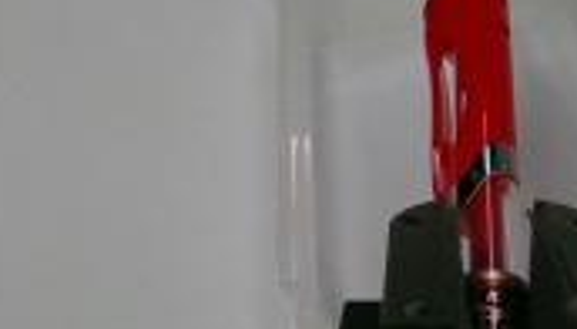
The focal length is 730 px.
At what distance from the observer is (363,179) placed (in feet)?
0.546

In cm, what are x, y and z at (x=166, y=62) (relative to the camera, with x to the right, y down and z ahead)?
(-3.1, -2.7, 20.4)

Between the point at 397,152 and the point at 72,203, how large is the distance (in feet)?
0.259

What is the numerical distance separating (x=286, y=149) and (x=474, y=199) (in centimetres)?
7.6

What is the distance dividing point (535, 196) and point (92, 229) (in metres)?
0.102

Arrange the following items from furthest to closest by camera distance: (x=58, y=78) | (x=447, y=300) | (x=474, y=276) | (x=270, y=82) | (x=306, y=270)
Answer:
(x=58, y=78) > (x=270, y=82) > (x=306, y=270) > (x=474, y=276) > (x=447, y=300)

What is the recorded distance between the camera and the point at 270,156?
17.8 cm

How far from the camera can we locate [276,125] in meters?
0.182

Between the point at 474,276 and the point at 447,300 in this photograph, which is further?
the point at 474,276

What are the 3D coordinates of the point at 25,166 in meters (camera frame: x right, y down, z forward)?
(-0.064, 0.001, 0.197)

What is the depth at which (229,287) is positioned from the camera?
161 millimetres

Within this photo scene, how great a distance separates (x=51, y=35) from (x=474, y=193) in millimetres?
152

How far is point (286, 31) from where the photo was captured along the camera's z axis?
0.198 metres

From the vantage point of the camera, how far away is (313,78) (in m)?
0.187

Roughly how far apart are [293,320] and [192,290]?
25 millimetres

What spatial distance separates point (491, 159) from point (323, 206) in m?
0.061

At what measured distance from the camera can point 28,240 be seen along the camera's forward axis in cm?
18.3

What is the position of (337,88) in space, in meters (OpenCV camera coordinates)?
(0.013, -0.019, 0.183)

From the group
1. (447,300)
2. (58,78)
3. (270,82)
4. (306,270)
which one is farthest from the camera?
(58,78)

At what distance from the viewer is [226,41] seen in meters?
0.202

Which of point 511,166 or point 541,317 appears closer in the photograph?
point 541,317

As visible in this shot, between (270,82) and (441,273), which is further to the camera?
(270,82)

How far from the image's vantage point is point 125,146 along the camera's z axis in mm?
191
